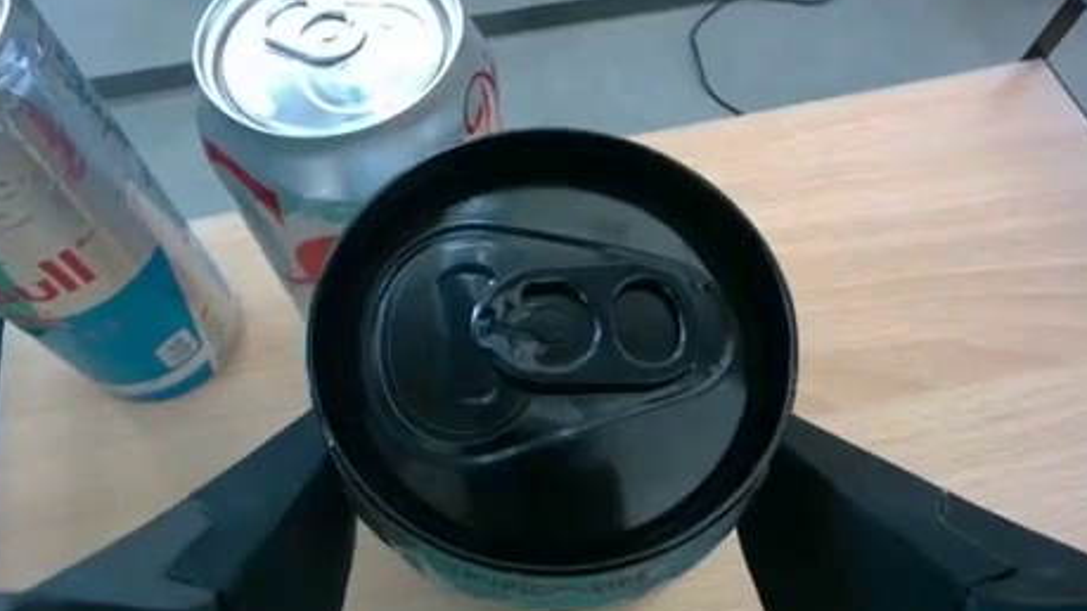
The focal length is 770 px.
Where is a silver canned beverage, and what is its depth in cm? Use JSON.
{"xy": [342, 55], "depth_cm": 15.0}
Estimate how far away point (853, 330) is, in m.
0.251
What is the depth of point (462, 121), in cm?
15.3
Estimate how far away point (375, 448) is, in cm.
8.7
